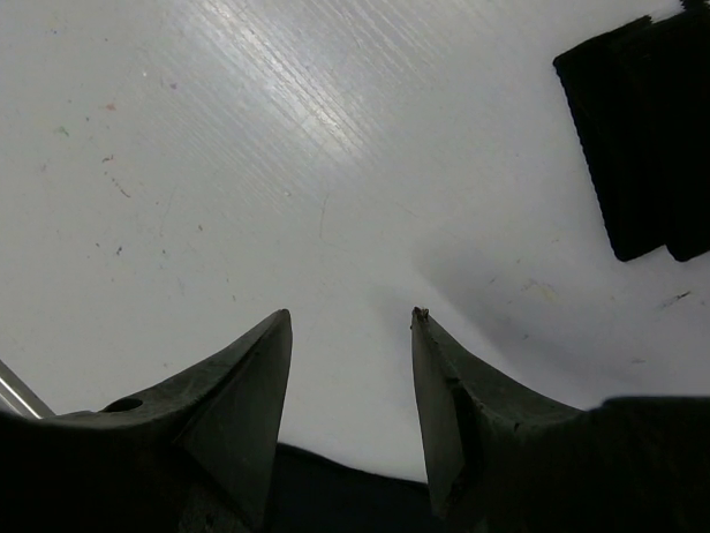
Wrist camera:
The spot at column 312, row 175 has a depth from the camera of 7.8 inches.
Measured from the camera, the spot at column 641, row 265 is 6.4 inches away.
The estimated depth of the spot at column 572, row 120 from the camera is 6.0 inches.
The distance between the camera and the spot at column 504, row 110 comes out to 6.3 inches.
The 3D distance between the spot at column 641, row 265 and the spot at column 504, row 110 comes to 3.0 inches.
Going straight from the spot at column 572, row 120 to the spot at column 46, row 393 covers 15.4 inches.
Straight-line distance, the spot at column 312, row 175 to the spot at column 529, row 348: 4.7 inches.
